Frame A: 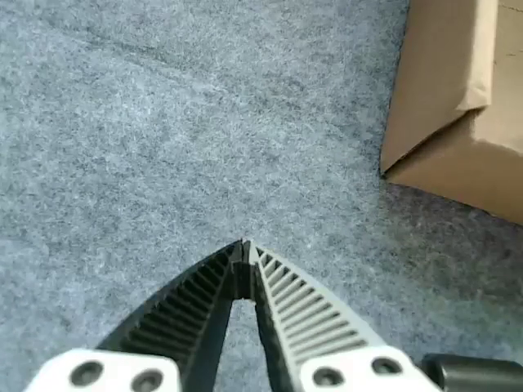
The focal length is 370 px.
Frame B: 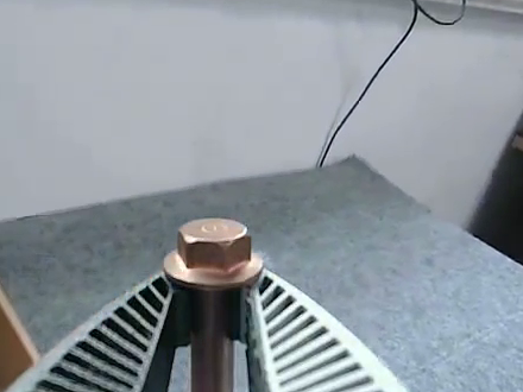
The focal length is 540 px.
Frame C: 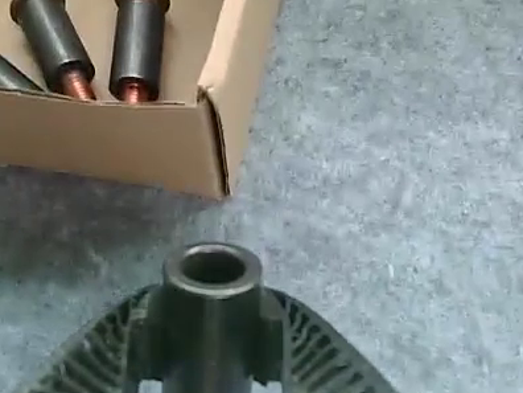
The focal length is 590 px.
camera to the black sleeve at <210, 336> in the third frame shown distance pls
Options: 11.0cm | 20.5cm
11.0cm
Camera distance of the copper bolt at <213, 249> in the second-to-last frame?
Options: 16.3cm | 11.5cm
11.5cm
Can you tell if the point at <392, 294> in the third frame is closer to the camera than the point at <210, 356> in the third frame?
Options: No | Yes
No
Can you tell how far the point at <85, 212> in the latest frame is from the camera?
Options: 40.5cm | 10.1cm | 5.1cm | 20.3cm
20.3cm
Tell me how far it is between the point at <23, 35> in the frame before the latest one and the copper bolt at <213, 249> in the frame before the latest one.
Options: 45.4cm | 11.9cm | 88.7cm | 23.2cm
45.4cm
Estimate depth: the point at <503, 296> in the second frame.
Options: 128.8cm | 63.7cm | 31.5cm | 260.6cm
63.7cm
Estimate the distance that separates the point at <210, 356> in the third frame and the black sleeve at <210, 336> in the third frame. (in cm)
0.5cm.
